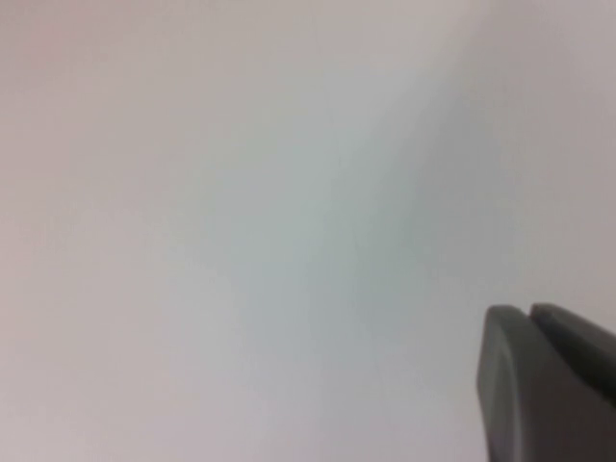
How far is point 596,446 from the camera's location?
0.07 meters

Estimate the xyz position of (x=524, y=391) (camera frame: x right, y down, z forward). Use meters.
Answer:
(0.031, 0.021, 0.084)

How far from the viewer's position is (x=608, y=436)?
71 mm

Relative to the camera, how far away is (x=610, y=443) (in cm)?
6.9

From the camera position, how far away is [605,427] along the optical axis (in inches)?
2.88

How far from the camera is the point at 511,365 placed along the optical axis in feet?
0.31

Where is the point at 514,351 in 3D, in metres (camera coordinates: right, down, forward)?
(0.034, 0.018, 0.096)

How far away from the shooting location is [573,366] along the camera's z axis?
9.1 centimetres

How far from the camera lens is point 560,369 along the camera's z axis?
0.291 ft

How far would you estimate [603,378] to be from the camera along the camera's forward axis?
3.52 inches

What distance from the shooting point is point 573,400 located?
0.08 metres
